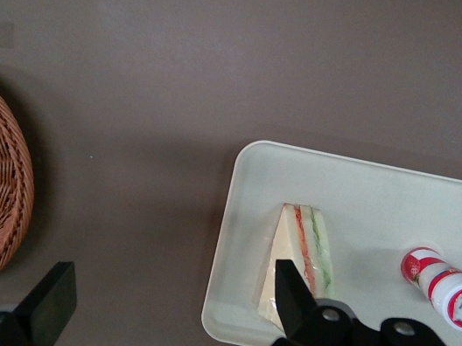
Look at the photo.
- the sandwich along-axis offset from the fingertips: 192 millimetres
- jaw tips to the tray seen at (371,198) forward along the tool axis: 237 millimetres
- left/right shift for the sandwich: right 131 millimetres
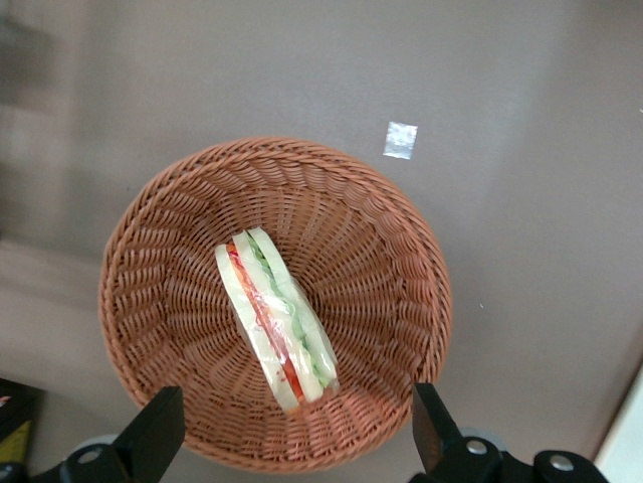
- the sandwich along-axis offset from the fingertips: 115 millimetres
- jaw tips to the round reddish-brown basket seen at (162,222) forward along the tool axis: 170 millimetres
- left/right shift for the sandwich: left 22 millimetres
